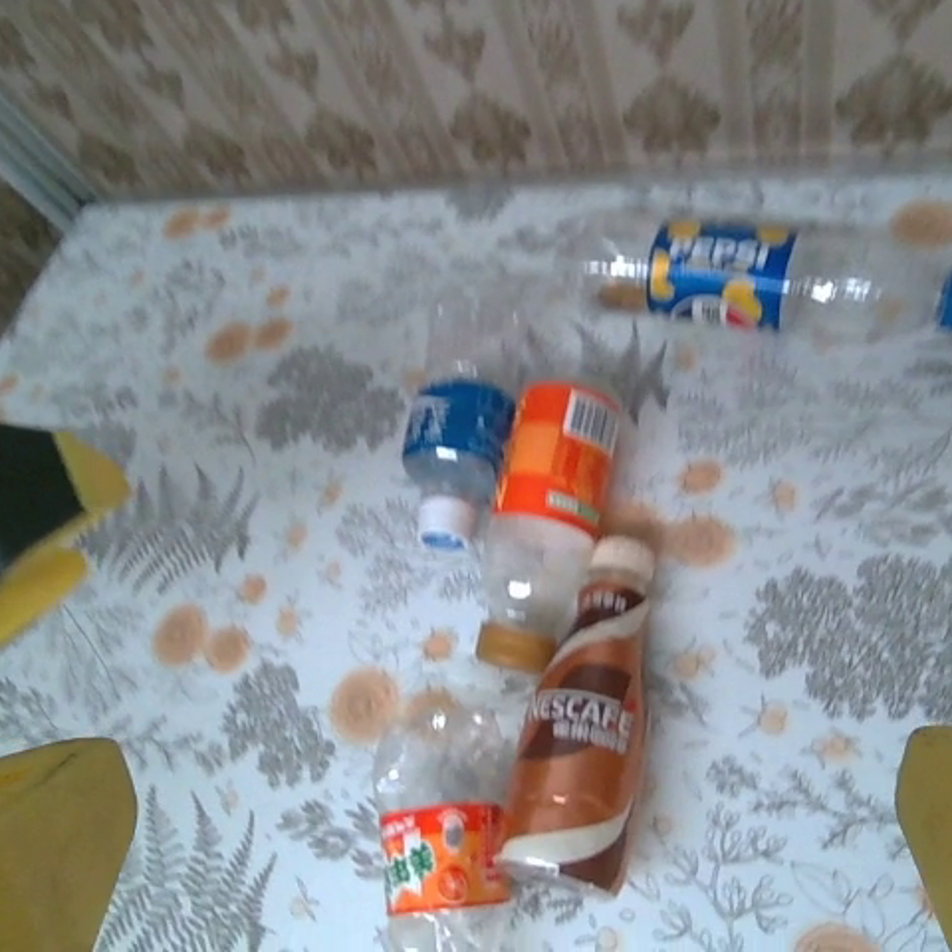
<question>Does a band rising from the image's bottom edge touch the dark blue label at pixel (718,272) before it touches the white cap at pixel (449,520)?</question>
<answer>no</answer>
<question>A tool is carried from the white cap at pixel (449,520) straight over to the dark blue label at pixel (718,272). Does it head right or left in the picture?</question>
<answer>right</answer>
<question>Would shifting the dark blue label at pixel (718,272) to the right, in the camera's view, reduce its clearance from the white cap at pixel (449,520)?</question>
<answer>no</answer>
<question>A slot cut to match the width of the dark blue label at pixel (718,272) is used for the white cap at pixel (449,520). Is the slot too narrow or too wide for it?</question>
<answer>too wide</answer>
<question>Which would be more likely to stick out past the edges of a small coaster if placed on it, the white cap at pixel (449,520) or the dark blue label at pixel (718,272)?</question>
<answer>the dark blue label</answer>
